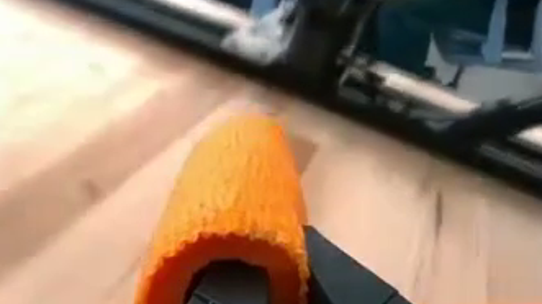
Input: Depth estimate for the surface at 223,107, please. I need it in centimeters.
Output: 43.9 cm
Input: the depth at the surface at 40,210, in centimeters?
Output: 27.7 cm
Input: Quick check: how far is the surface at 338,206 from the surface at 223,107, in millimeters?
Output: 136 mm
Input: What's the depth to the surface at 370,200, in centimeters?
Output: 38.1 cm
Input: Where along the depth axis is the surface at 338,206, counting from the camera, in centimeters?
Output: 36.2 cm
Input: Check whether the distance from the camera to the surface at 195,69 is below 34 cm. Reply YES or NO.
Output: NO
